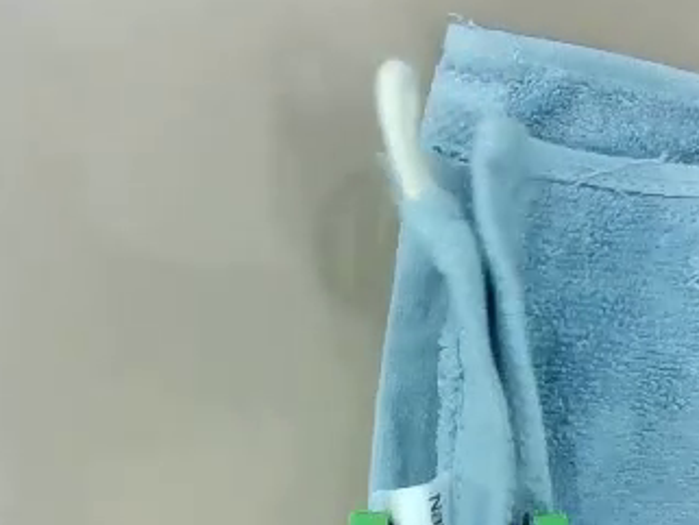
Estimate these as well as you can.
Operator: Determine the distance from pixel (151, 125) to pixel (630, 434). I need it in inches.
Robot: About 5.7 inches.
Operator: is pixel (327, 364) closer than 10 inches to the camera
Yes or no?
Robot: Yes.
Operator: i need the depth for pixel (558, 240)
I need it in inches.
Robot: About 6.8 inches.
Operator: Need depth of pixel (325, 375) from the camera. I need it in inches.
Robot: About 8.2 inches.
